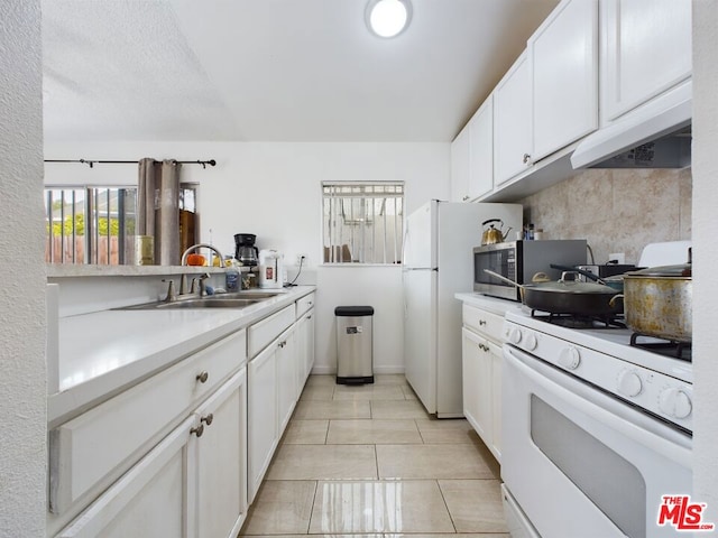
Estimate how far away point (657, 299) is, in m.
0.660
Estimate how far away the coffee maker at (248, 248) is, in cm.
320.5
